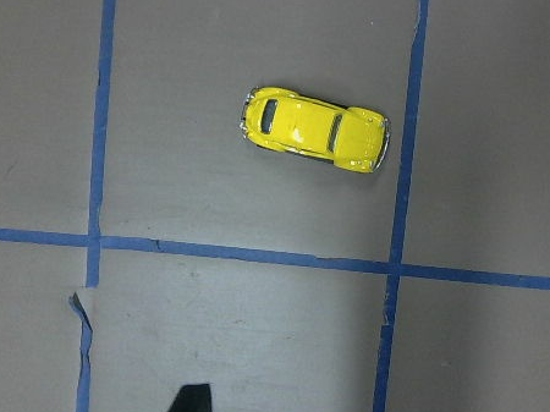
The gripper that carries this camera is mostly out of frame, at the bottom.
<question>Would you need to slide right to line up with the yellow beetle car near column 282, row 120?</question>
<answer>Nope</answer>
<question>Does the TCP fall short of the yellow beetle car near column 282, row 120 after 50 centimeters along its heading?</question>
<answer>Nope</answer>
